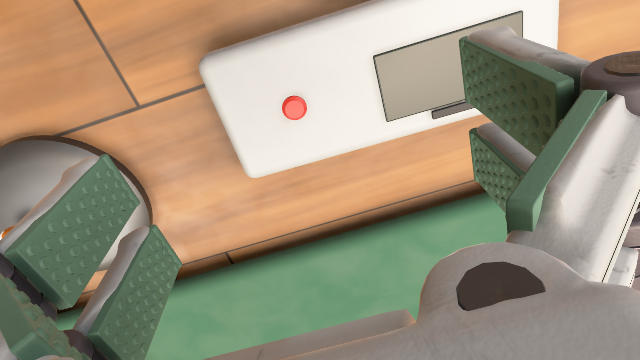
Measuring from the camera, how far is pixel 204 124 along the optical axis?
27.3 centimetres

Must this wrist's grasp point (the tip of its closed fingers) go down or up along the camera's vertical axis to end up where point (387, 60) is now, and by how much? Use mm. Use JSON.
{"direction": "up", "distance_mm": 68}

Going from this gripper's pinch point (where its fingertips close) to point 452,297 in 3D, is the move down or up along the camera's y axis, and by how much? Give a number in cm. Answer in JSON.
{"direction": "down", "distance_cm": 1.7}

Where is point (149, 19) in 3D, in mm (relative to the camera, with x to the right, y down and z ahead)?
(-105, -99, 235)

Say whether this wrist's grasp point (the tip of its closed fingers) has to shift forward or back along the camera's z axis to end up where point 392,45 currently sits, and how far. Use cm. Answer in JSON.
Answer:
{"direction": "forward", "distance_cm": 10.0}

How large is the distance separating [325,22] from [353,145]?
81 millimetres

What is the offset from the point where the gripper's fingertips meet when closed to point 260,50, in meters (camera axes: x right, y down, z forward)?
(-0.029, -0.072, 0.098)

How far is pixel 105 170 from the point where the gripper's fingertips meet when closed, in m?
0.061

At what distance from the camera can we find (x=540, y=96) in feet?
0.255

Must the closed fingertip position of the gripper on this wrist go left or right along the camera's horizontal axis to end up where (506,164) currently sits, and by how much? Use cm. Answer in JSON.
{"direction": "right", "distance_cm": 5.8}

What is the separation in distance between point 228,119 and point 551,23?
20.6 centimetres

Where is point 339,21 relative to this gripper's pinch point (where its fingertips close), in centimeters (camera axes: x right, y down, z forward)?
(1.8, -8.7, 9.3)

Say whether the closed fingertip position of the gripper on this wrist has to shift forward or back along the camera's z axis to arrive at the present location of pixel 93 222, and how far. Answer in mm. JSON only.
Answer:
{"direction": "back", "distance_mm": 21}

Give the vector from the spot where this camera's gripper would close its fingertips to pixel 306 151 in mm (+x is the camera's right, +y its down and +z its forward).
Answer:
(-3, -15, 133)

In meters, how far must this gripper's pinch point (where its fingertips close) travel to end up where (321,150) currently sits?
0.135

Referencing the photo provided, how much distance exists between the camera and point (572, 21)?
0.252 m

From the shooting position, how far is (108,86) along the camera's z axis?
255 millimetres

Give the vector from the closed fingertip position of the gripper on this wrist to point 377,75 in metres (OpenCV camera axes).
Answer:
(0.042, -0.060, 0.107)

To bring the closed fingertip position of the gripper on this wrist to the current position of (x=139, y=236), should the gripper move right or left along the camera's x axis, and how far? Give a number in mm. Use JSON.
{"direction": "left", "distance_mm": 55}

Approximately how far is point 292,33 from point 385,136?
3.56 inches
